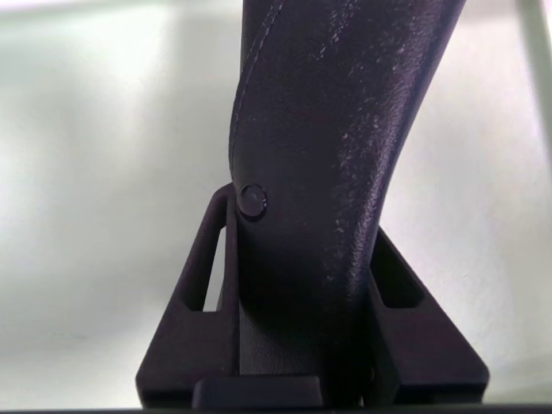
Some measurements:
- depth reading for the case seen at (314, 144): 8 centimeters
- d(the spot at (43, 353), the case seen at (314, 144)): 20 centimeters
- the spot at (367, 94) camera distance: 7 centimeters
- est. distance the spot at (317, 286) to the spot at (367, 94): 4 centimeters
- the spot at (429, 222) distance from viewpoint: 22 centimeters
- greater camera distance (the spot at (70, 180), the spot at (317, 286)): the spot at (70, 180)
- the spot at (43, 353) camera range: 19 centimeters
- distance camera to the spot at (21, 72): 20 centimeters
